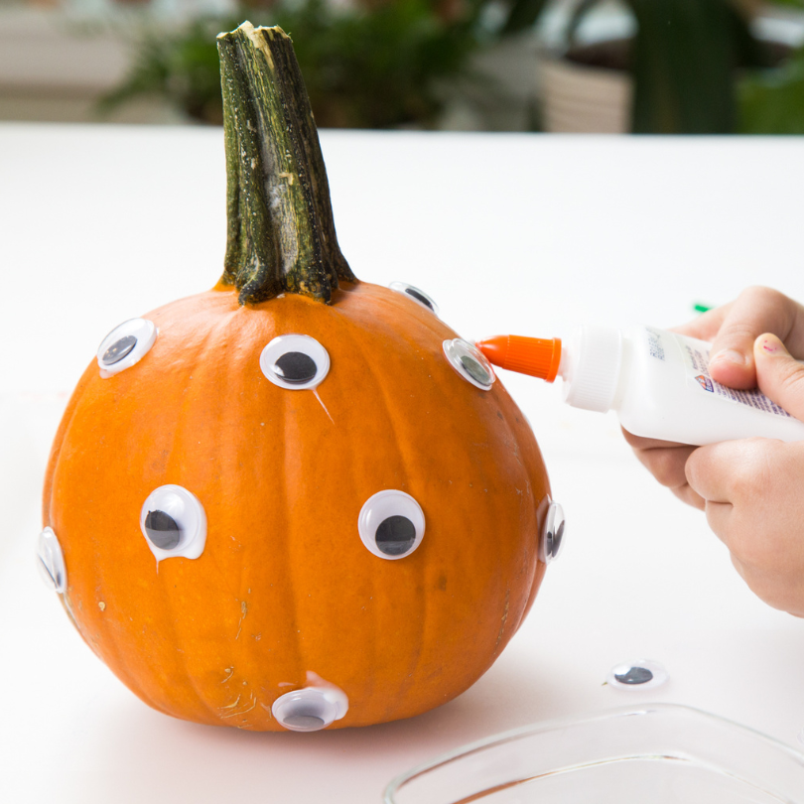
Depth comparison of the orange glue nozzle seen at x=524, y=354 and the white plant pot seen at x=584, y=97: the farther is the white plant pot.
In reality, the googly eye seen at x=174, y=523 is 0.9 inches wide.
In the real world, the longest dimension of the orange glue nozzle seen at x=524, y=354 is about 1.2 inches.
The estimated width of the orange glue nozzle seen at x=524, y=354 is 0.5 inches.
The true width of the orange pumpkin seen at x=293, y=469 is 6.1 inches.
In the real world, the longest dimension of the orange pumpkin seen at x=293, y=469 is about 8.6 inches.
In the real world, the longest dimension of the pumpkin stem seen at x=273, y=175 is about 3.5 inches.
